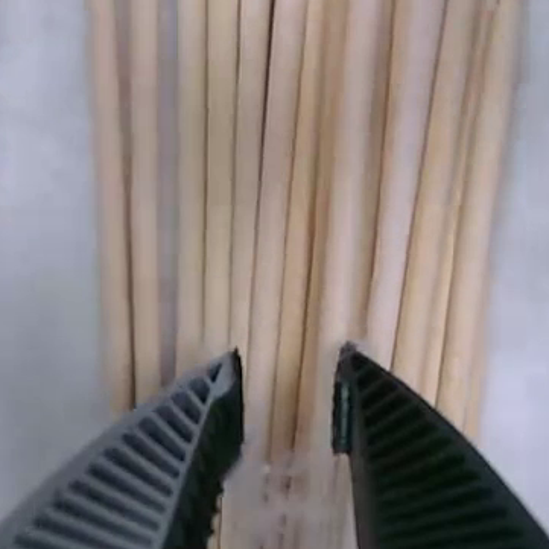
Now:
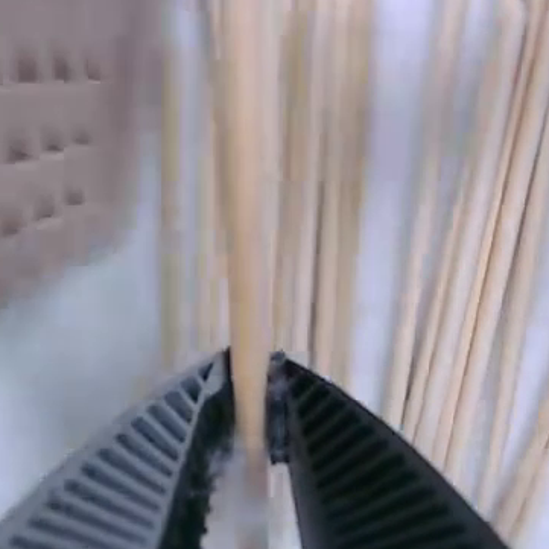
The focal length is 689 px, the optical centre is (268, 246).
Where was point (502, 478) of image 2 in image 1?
out of view
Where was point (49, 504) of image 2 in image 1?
on the gripper
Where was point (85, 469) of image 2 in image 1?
on the gripper
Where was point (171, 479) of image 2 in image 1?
on the gripper
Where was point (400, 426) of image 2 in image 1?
hidden
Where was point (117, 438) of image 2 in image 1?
on the gripper
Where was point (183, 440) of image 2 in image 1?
on the gripper
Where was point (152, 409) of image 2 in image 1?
on the gripper
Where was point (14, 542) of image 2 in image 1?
on the gripper
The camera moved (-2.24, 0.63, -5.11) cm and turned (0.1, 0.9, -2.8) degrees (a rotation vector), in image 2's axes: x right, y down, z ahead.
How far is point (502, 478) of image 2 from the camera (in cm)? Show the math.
Match in image 1: out of view, so can't triangulate
Depth by eye ~ 20.6 cm
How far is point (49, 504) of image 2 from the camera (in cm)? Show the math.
Match in image 1: it moves with the camera, so can't triangulate
Depth by eye ~ 9.3 cm
